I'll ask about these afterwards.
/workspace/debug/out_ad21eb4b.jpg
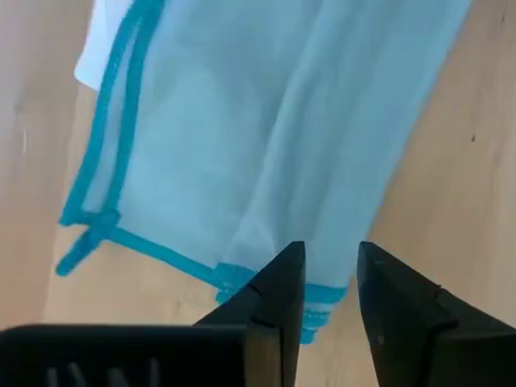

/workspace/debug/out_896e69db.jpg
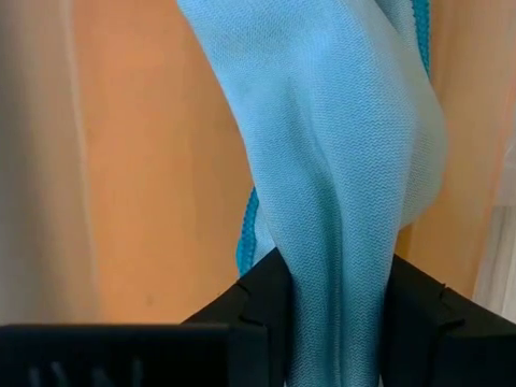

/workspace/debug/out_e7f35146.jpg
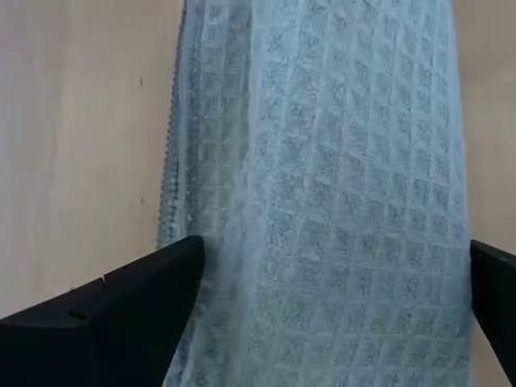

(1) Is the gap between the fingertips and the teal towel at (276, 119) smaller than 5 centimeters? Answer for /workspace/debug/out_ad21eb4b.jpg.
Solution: no
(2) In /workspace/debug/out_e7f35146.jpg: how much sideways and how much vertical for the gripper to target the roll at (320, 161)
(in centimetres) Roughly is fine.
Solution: 1 centimeter to the left; 3 centimeters up
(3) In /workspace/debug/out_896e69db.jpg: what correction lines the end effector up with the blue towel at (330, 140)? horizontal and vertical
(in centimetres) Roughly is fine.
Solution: 0 centimeters to the left; 4 centimeters up
